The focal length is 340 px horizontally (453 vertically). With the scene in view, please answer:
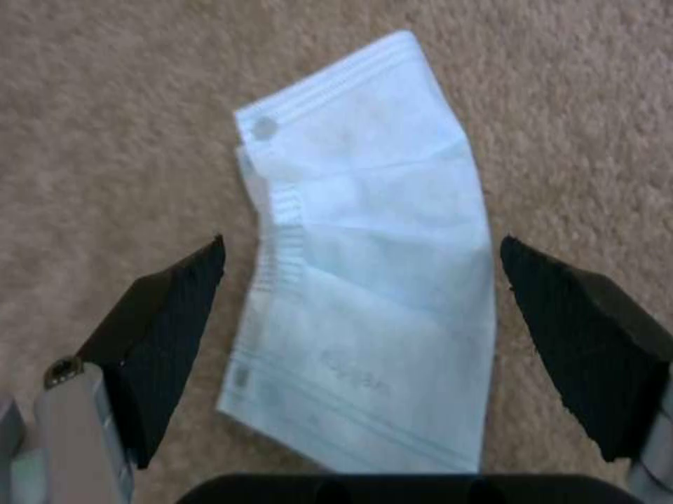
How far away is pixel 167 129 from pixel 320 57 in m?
0.071

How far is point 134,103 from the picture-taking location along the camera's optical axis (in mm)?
148

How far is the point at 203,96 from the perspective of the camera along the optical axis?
14.9 centimetres

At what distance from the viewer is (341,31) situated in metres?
0.155

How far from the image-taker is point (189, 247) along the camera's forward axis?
0.135 metres

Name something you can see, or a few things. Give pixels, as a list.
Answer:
- blue mask (365, 279)

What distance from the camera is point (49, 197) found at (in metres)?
0.139

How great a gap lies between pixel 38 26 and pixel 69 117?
0.150ft

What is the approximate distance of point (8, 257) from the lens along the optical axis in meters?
0.134

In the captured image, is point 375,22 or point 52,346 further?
point 375,22

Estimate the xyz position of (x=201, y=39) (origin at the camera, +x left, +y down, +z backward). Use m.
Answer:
(0.063, -0.073, -0.155)

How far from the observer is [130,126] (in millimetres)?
146

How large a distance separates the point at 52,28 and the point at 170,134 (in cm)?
7.9

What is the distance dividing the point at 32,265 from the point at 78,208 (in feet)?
0.076

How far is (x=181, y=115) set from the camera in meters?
0.146

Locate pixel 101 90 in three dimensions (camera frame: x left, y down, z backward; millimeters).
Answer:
(106, -54, -151)
